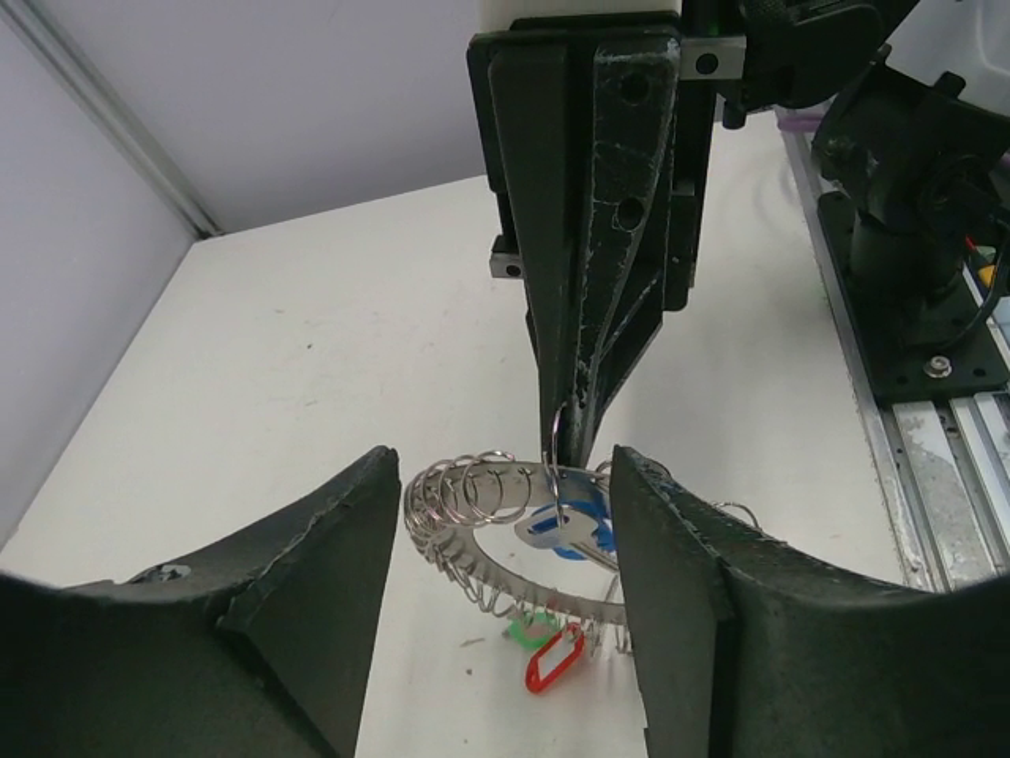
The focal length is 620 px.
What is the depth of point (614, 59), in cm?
16.0
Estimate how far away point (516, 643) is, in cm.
35.5
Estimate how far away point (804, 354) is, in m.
0.409
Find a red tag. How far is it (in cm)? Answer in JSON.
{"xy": [565, 646], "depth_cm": 34.4}
